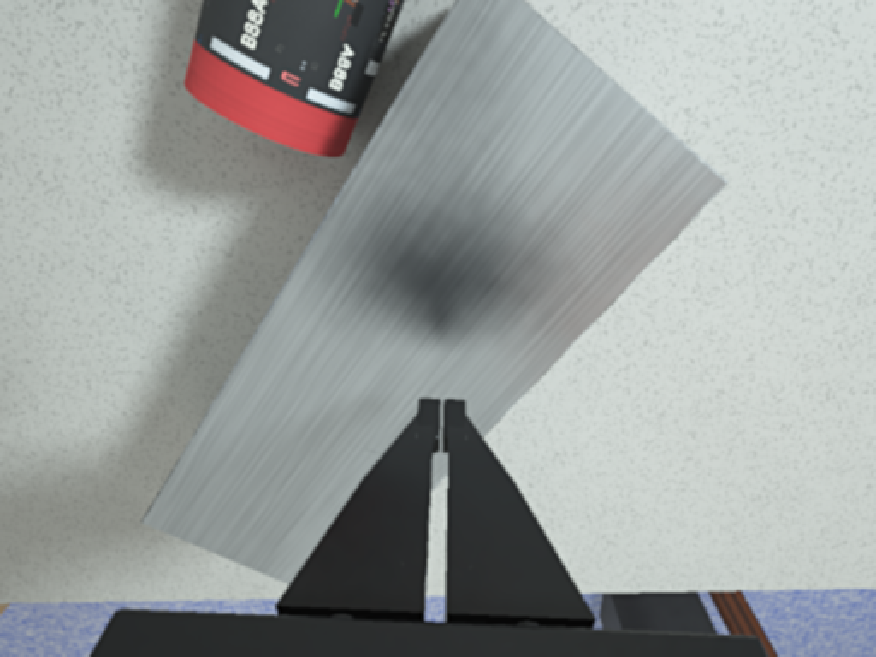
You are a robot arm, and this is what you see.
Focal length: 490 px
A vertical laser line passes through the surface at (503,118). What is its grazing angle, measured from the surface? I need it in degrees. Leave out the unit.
90
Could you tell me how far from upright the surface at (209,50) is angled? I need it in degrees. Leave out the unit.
54
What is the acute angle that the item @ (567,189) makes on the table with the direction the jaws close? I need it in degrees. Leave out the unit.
56
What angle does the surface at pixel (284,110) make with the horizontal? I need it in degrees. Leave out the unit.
21
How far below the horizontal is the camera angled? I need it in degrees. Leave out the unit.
62
